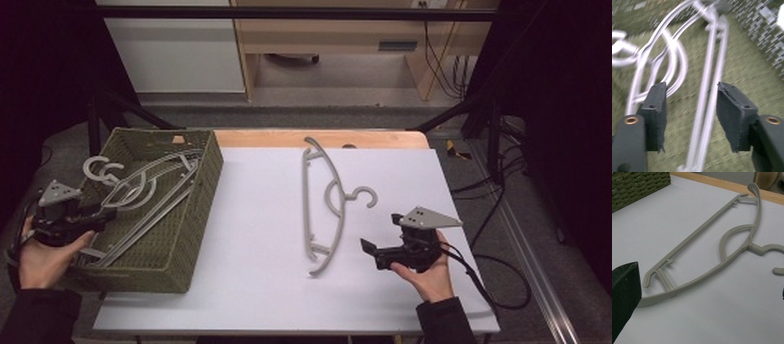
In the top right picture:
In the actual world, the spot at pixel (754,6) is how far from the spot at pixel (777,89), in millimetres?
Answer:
141 millimetres
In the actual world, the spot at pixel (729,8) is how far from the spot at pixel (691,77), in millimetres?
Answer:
186 millimetres
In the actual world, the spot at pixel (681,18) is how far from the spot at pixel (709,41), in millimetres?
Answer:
87 millimetres
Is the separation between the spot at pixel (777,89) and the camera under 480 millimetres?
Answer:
Yes
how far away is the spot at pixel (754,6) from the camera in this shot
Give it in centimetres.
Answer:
27.1 centimetres
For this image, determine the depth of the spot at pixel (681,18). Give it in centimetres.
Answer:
33.4 centimetres
